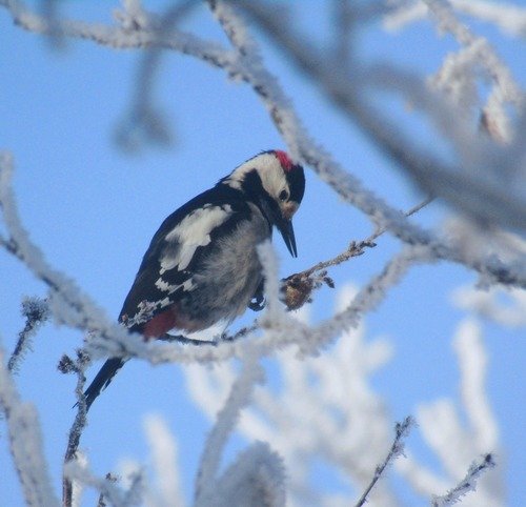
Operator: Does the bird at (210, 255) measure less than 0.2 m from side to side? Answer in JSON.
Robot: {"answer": true}
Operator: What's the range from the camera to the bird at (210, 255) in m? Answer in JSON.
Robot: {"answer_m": 0.925}
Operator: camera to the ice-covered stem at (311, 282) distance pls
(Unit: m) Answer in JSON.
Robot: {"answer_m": 0.759}
